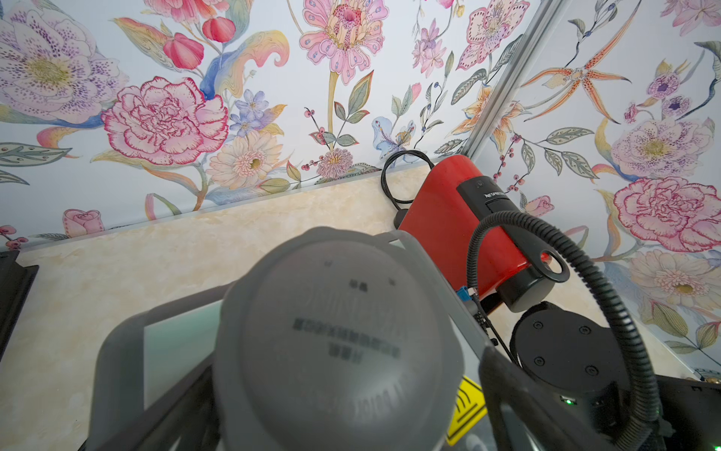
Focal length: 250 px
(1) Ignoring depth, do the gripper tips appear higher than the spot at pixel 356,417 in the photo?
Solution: yes
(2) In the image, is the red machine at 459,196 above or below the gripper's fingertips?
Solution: above
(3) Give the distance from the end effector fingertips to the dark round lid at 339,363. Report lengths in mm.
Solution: ~42 mm
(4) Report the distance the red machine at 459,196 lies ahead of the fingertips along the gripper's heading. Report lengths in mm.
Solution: ~253 mm
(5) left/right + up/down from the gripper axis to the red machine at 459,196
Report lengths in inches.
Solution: right by 5.4 in, down by 1.5 in
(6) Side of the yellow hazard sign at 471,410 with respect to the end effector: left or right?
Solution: right
